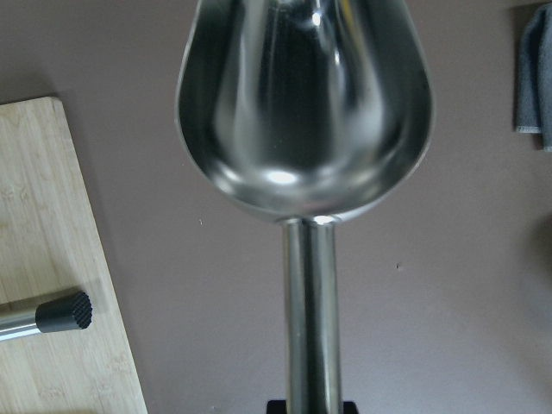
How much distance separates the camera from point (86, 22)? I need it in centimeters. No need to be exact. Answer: 33
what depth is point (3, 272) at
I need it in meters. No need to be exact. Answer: 0.34
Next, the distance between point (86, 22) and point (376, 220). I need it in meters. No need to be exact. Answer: 0.31
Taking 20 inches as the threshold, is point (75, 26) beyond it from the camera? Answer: no
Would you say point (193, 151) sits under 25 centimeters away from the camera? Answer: yes
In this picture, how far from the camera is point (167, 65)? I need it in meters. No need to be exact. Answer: 0.34
